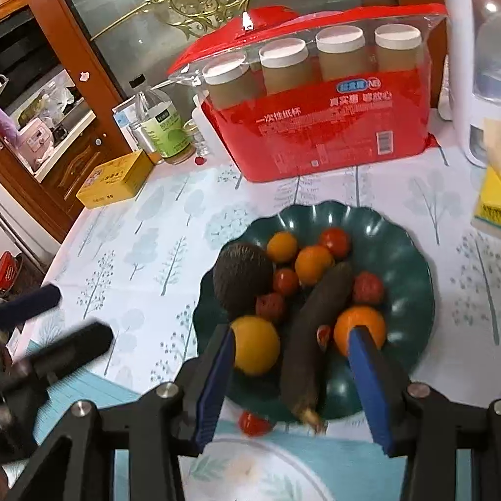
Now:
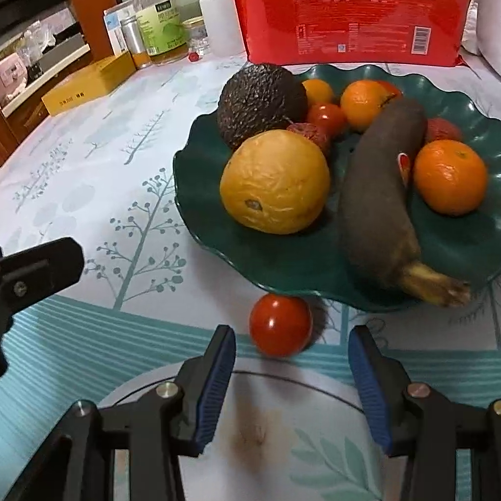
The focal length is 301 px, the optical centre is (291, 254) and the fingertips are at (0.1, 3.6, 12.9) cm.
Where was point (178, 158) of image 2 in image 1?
[195, 314]
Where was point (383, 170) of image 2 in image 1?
[305, 346]
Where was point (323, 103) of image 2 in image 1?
[284, 269]
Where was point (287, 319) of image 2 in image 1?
[254, 424]
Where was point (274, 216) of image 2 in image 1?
[248, 369]
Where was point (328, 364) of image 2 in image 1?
[280, 441]
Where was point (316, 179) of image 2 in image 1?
[267, 353]
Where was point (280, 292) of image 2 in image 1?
[251, 411]
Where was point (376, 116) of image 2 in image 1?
[317, 284]
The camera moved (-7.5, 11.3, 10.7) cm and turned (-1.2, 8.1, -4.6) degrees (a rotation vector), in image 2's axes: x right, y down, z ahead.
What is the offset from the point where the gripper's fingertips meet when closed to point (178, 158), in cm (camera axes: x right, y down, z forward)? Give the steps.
In image 1: (195, 314)
Lens distortion: too large to triangulate
Depth ≈ 17.9 cm
Right of the camera ≈ -7.3 cm
Down from the camera ≈ -6.2 cm
Offset = (right, down, depth) - fingertips = (-7.3, -6.2, 17.9) - (0.1, 3.6, 12.9) = (-7.4, -9.8, 5.0) cm
Between the fingers? no
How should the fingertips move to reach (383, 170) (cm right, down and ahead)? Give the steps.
In image 1: (305, 346)
Lens distortion: small
With the camera's turn undone = (305, 346) rotated by (1.2, -8.1, 4.6) degrees = (255, 339)
Parallax in y = 339 - 170 = 169 px
Pixels from centre = 339 - 254 = 85 px
Depth = (focal length · move down - pixels from centre · move ahead) / parallax = (301 · 11.3 - 85 · 10.7) / 169 = (3401.3 - 909.5) / 169 = 2491.8 / 169 = 14.7 cm
Right of the camera ≈ 4.8 cm
Down from the camera ≈ -4.3 cm
Offset = (right, down, depth) - fingertips = (4.8, -4.3, 14.7) - (0.1, 3.6, 12.9) = (4.7, -7.9, 1.8) cm
Between the fingers? no
